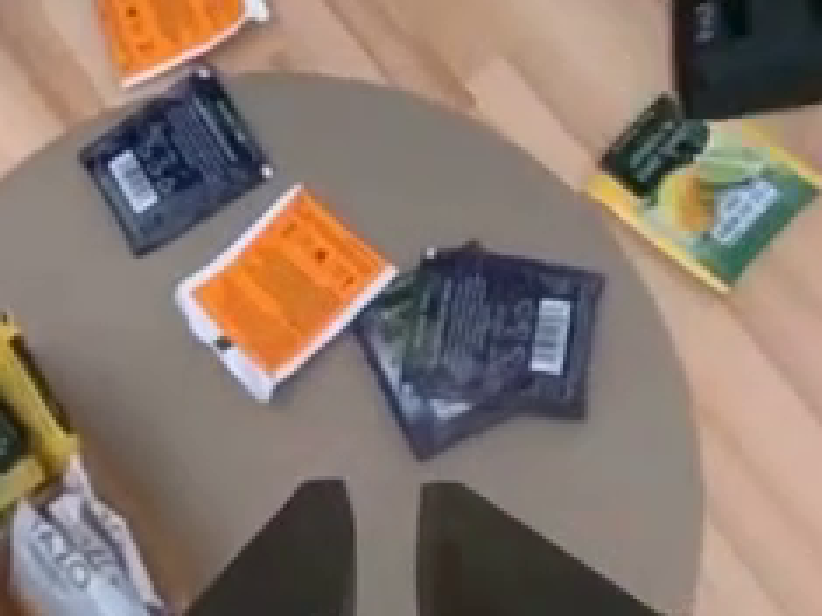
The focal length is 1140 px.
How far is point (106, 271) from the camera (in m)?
0.52
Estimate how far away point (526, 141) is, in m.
0.50
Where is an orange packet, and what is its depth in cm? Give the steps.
Pixel: (288, 281)
Endpoints: (218, 347), (345, 227)
Size in the image = √((345 − 218)² + (347 − 227)²) = 175 px
True size ≈ 7.6 cm
Distance = focal length × true size / size in the image = 1140 × 7.6 / 175 = 49.5 cm
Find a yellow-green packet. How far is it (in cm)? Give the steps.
Pixel: (701, 183)
Endpoints: (632, 130), (771, 236)
Size in the image = √((771 − 632)² + (236 − 130)²) = 175 px
True size ≈ 7.2 cm
Distance = focal length × true size / size in the image = 1140 × 7.2 / 175 = 46.9 cm
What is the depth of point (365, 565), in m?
0.46
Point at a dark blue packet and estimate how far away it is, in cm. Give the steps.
Pixel: (508, 309)
Endpoints: (418, 316), (591, 344)
Size in the image = √((591 − 418)² + (344 − 316)²) = 175 px
True size ≈ 7.1 cm
Distance = focal length × true size / size in the image = 1140 × 7.1 / 175 = 46.3 cm
